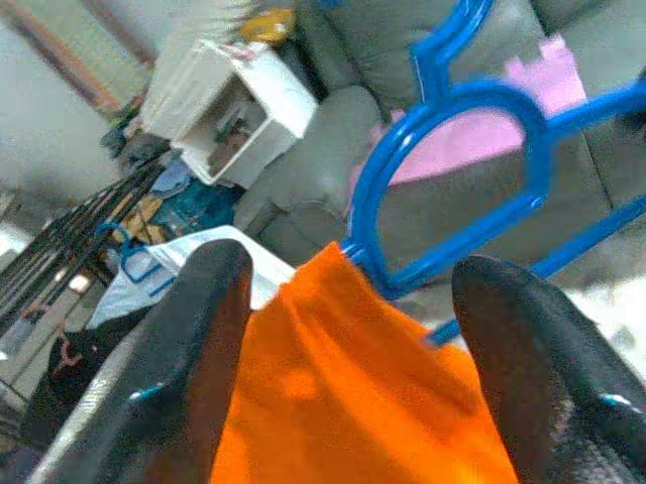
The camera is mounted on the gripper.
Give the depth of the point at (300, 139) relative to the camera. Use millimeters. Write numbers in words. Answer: One thousand two hundred sixty-three millimetres.
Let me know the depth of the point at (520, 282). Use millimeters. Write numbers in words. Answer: Seventy-nine millimetres.
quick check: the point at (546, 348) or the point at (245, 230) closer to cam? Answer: The point at (546, 348).
